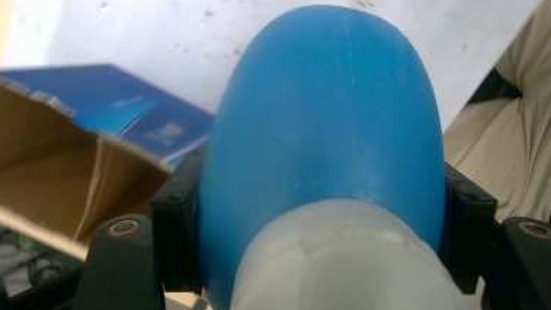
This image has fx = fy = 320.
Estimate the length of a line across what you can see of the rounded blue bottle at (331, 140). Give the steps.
Actual size ~ 6.5 cm
Edges: (201, 182), (435, 107)
Size in the image = sqrt((435 - 201)**2 + (182 - 107)**2) = 246 px
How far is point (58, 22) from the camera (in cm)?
35.6
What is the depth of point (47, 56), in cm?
36.8
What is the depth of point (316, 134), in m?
0.07
